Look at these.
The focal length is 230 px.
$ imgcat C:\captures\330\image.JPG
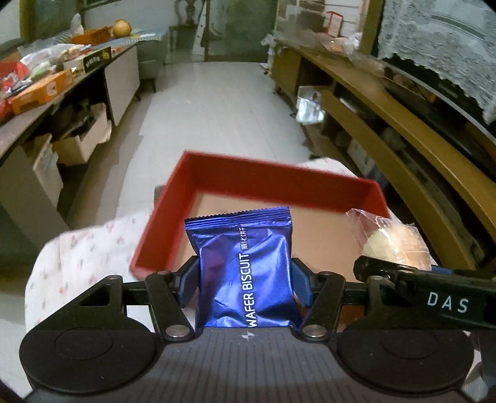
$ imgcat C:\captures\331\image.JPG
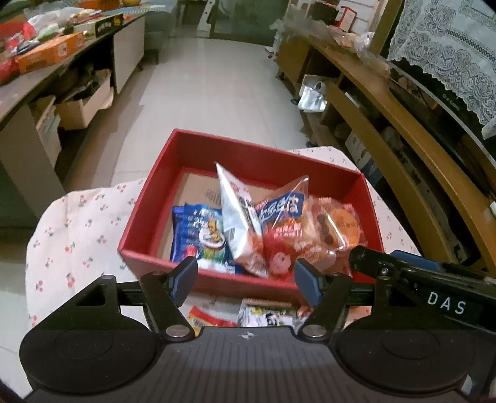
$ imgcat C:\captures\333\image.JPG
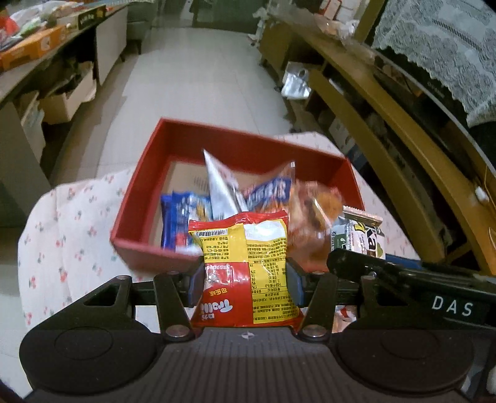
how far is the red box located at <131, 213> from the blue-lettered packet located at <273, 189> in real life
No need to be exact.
Approximately 6 in
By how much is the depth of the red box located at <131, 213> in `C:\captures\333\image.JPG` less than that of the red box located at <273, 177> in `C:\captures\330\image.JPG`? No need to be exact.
4 in
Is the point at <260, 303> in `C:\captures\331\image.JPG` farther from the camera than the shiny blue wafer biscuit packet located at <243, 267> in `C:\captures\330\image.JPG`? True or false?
True
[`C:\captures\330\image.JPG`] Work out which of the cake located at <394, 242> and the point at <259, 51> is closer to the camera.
The cake located at <394, 242>
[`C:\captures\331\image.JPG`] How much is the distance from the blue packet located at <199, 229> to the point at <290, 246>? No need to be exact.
Approximately 4 in
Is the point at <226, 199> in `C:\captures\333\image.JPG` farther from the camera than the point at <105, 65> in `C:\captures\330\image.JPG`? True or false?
False
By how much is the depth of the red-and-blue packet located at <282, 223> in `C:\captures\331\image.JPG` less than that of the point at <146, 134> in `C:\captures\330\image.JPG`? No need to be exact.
28 in
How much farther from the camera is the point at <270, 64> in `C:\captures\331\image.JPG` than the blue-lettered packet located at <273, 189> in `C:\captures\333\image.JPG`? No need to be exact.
50 in
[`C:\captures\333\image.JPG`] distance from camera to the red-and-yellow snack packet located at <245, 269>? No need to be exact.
Approximately 6 in
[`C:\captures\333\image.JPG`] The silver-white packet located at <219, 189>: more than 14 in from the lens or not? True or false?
False
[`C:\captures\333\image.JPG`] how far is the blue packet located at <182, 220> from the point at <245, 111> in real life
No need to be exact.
Approximately 33 in
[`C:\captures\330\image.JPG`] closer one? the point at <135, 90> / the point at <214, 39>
The point at <135, 90>
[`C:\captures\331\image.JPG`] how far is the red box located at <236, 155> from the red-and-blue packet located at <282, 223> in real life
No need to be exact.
Approximately 5 in
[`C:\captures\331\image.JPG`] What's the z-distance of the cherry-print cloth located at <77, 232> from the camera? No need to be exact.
Approximately 9 in
